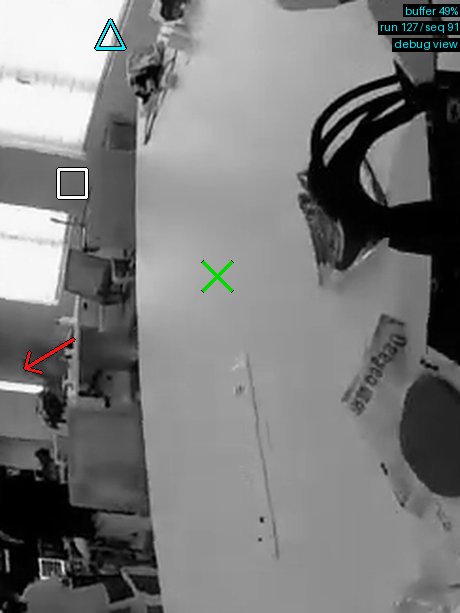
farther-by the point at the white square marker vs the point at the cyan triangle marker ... 3.2 feet
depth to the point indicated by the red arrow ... 19.8 feet
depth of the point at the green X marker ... 2.3 feet
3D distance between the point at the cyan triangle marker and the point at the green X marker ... 6.8 feet
